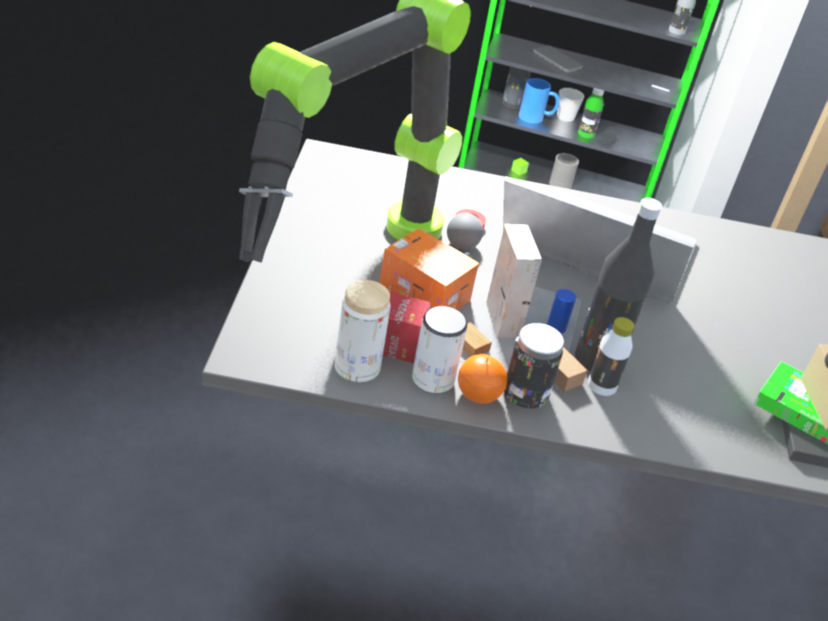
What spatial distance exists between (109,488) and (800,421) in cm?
144.6

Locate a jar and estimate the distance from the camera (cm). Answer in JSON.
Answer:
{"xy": [362, 331], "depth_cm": 141.2}

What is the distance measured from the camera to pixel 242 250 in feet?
4.552

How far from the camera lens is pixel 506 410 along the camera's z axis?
1.482 metres

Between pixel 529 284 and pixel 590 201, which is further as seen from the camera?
pixel 590 201

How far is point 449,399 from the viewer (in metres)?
1.483

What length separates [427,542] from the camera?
2185mm

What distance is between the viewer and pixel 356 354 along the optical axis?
1.442 metres

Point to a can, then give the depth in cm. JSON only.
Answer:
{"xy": [439, 349], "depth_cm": 142.7}

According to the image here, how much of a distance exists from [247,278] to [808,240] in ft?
3.660

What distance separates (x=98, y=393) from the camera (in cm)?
238.8

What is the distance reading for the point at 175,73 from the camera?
12.003 feet

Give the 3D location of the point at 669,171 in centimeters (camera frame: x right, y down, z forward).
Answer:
(80.7, -44.1, 312.4)

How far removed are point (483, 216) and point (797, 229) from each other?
1.984 meters

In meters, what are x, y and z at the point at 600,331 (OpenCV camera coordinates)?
(0.288, 0.032, 1.526)

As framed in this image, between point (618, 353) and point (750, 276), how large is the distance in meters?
0.501

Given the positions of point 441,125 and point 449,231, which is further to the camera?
point 449,231

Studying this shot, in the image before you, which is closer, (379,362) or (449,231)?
(379,362)

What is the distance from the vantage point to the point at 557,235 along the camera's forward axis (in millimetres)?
1712
